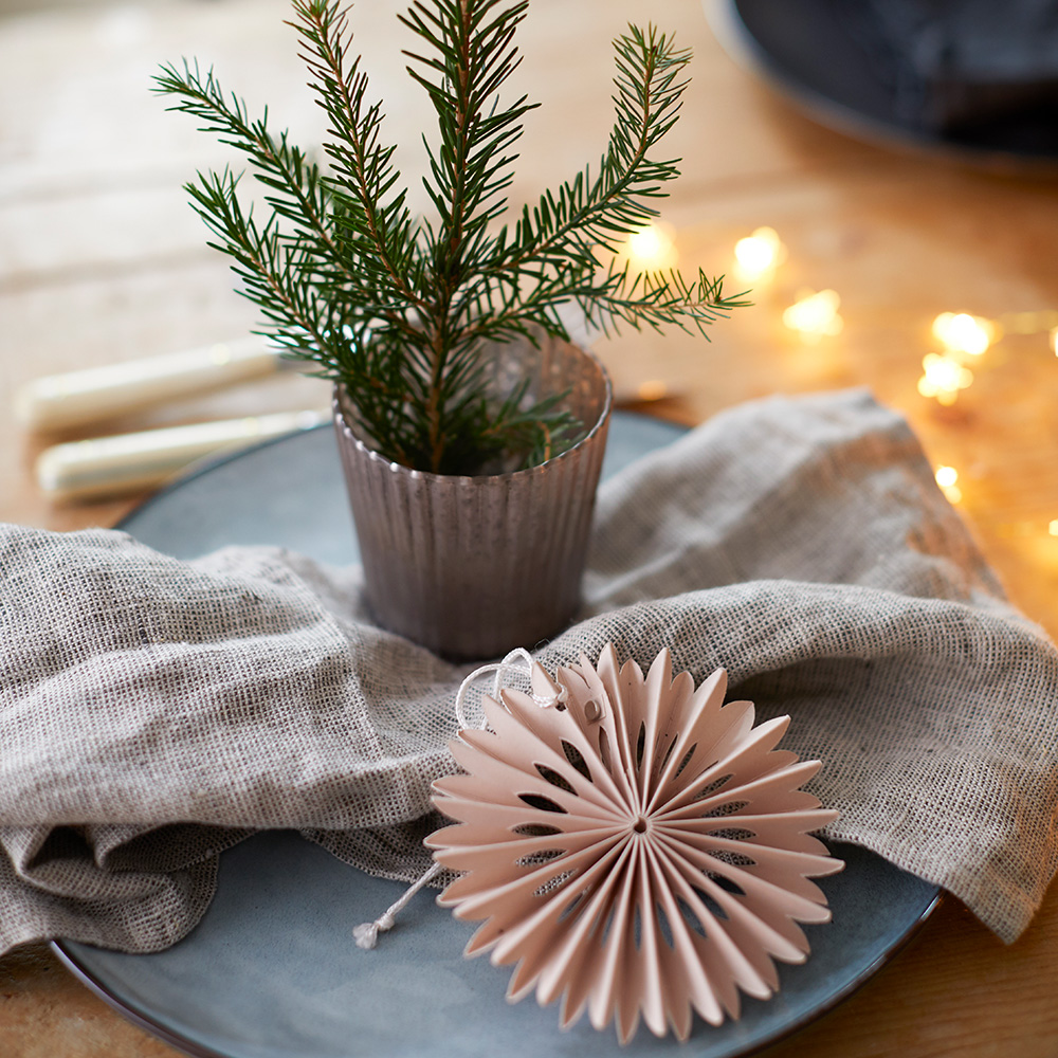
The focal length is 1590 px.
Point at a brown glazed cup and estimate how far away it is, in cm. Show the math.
Pixel: (484, 523)
Opposite edges: (404, 634), (595, 358)
Size in the image = √((595 − 404)² + (634 − 358)²) = 336 px
Physical size ≈ 9.6 cm
Distance from the camera = focal length × physical size ÷ size in the image = 1590 × 9.6 ÷ 336 = 45.4 cm
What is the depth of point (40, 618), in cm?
41.0
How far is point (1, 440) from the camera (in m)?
0.576
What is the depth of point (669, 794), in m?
0.398
